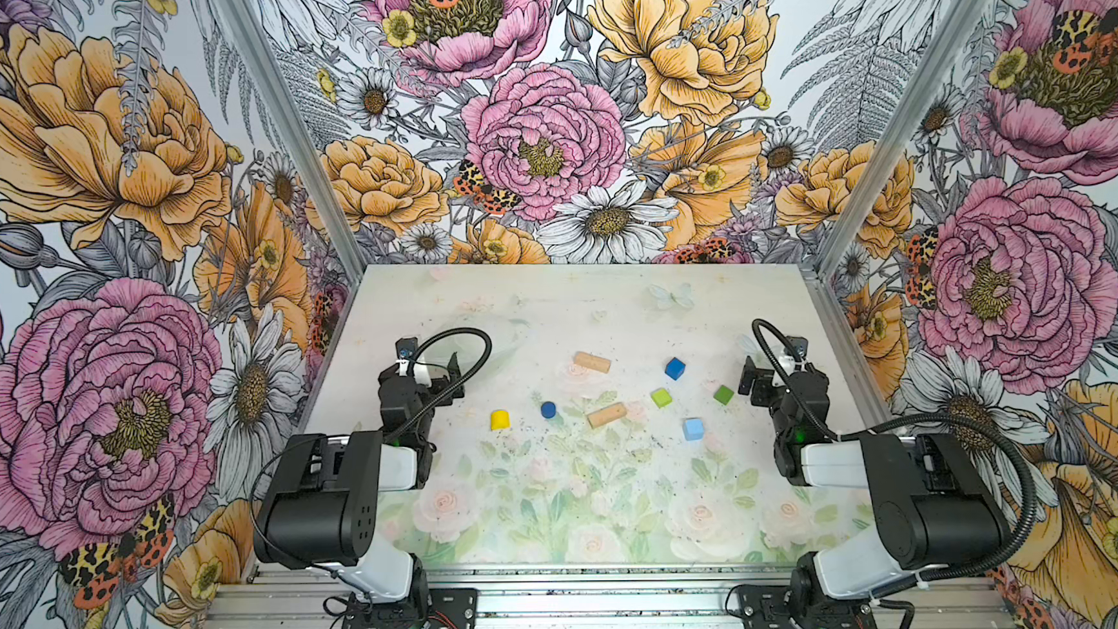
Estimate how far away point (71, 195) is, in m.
0.547
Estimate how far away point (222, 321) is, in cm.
78.5
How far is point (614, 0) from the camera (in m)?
0.821
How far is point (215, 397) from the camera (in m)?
0.766
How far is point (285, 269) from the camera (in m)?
0.960
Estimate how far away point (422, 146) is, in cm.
100.7
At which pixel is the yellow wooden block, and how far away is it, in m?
(500, 419), 0.960 m
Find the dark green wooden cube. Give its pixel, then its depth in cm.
(724, 393), 100.9 cm
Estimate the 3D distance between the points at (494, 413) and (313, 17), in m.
0.765
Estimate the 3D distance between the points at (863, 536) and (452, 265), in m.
1.015
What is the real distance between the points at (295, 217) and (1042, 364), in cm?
130.3
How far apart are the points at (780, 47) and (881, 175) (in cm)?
37.7
